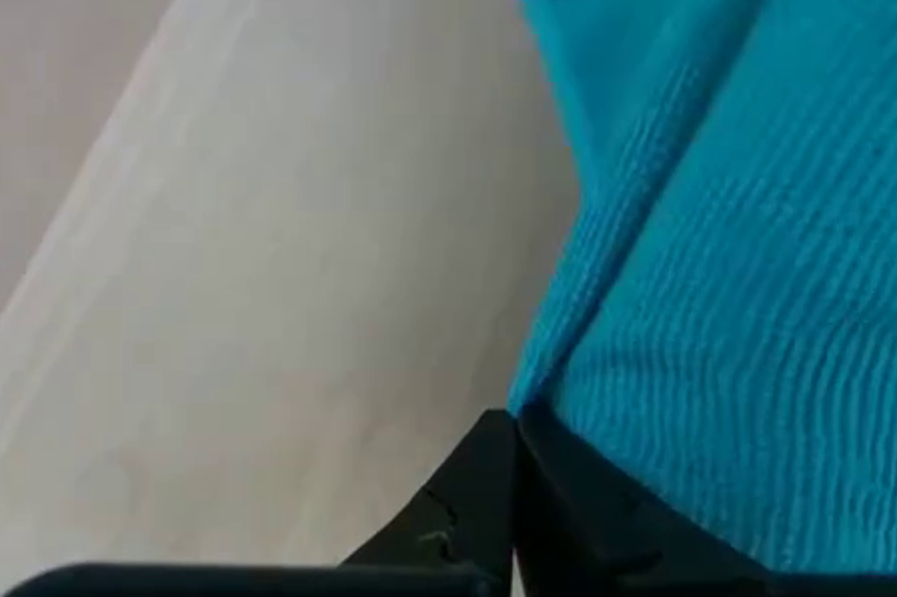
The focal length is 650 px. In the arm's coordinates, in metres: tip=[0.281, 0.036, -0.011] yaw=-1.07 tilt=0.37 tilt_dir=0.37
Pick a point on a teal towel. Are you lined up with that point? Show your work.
Teal towel: pixel (573, 387)
Spot straight below the gripper: (508, 434)
Error right in the picture ≈ 0.009 m
Error up in the picture ≈ 0.009 m
Picture right, in the arm's axes = (cos(yaw), sin(yaw)) = (cos(-1.07), sin(-1.07)) = (0.480, -0.877)
Picture up, in the arm's axes = (-sin(yaw), cos(yaw)) = (0.877, 0.480)
Move = error right × picture right + error up × picture up = 0.009 × (0.480, -0.877) + 0.009 × (0.877, 0.480) = (0.012, -0.004) m
Goal = tip + move = (0.281, 0.036) + (0.012, -0.004) = (0.293, 0.032) m
Length of the move = √(0.012² + (-0.004)²) = 0.013 m
Lined up (within 0.02 m)? 0.013 < 0.02, so yes
